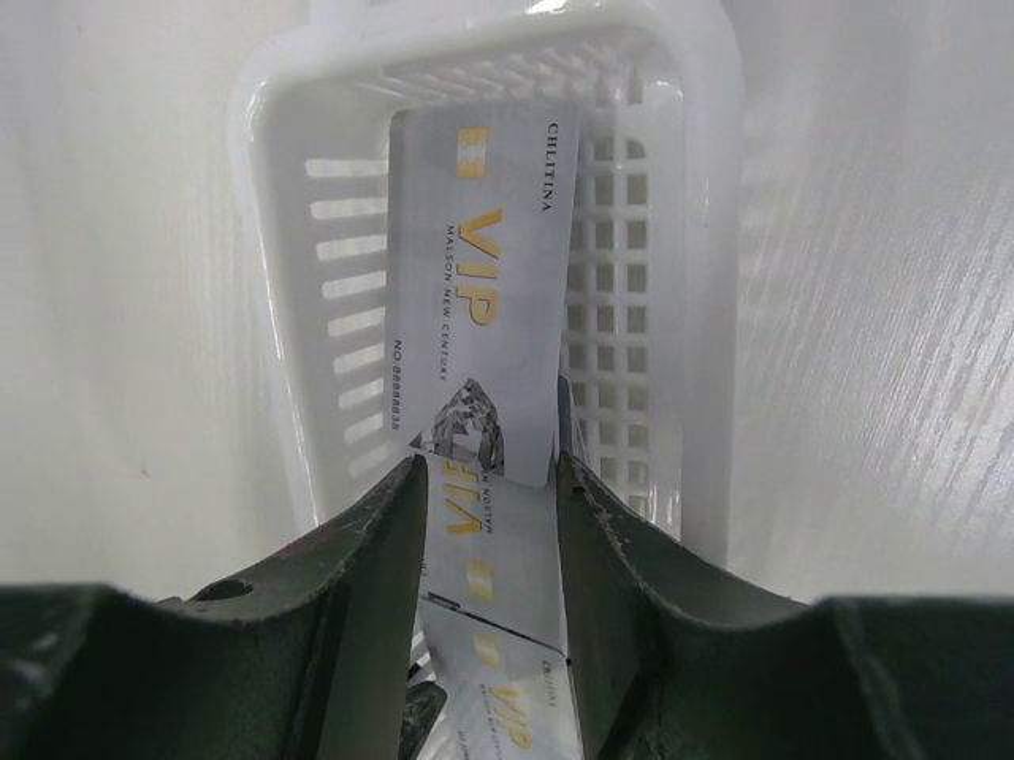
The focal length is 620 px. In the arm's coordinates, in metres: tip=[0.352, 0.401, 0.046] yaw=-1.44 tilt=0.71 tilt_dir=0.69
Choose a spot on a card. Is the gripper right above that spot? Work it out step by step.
Card: at (480, 209)
Where the gripper would land: (500, 461)
Error right in the picture ≈ -0.005 m
Error up in the picture ≈ 0.060 m
Picture right, in the arm's axes = (cos(yaw), sin(yaw)) = (cos(-1.44), sin(-1.44)) = (0.130, -0.991)
Picture up, in the arm's axes = (-sin(yaw), cos(yaw)) = (0.991, 0.130)
Move = error right × picture right + error up × picture up = -0.005 × (0.130, -0.991) + 0.060 × (0.991, 0.130) = (0.059, 0.013) m
Target = tip + move = (0.352, 0.401) + (0.059, 0.013) = (0.411, 0.414) m
Distance to move = √(0.059² + 0.013²) = 0.060 m
Lined up (within 0.02 m)? 0.060 ≥ 0.02, so no
